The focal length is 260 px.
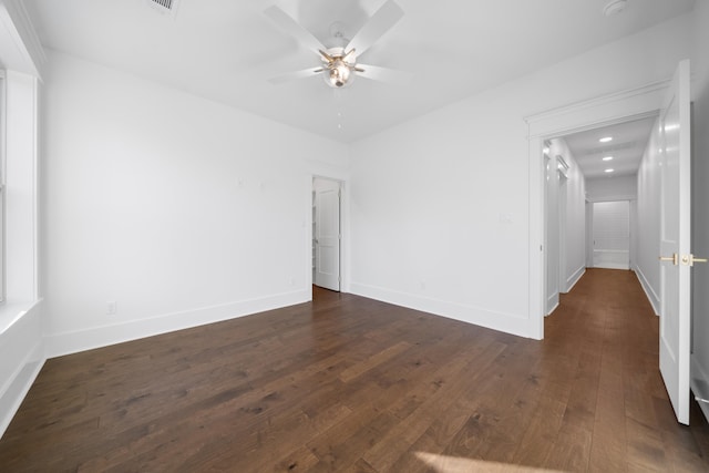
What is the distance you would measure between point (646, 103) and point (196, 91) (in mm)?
4462

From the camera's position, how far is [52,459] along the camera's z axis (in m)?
1.32

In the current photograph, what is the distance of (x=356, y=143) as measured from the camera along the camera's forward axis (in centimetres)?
486

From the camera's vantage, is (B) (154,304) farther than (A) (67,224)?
Yes

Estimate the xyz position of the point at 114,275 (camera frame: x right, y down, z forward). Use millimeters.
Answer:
(-2474, 400, 2703)

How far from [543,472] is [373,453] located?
2.63ft

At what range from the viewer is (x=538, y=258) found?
2746 mm

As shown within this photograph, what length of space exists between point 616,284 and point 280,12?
7.79 m

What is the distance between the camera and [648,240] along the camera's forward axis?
15.4ft

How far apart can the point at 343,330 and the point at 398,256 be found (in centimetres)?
158

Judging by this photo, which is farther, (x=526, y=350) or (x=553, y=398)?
(x=526, y=350)

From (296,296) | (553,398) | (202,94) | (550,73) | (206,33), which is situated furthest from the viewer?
(296,296)

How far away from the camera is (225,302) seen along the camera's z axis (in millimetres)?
3447

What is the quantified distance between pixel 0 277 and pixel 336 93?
327 centimetres

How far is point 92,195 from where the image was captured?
8.52 feet

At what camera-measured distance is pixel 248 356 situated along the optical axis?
2.44 m

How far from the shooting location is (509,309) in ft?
9.71

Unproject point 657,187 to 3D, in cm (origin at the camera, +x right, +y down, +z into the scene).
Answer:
(402, -65, 348)

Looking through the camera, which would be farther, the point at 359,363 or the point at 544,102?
the point at 544,102

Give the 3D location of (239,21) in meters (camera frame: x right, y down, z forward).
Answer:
(-0.91, -1.71, 2.08)

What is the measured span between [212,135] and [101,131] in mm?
1046

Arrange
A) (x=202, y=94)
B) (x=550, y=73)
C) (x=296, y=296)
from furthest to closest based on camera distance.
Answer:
1. (x=296, y=296)
2. (x=202, y=94)
3. (x=550, y=73)

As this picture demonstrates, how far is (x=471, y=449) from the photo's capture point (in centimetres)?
138
